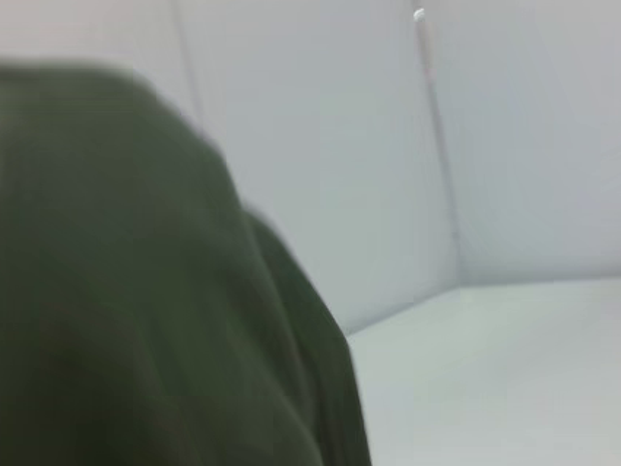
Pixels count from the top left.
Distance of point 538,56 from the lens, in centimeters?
109.6
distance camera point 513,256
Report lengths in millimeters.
1178
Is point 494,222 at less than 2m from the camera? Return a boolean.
True
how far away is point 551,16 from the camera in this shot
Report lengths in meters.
1.072
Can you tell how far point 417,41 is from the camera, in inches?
48.1
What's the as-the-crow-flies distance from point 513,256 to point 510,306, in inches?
5.7
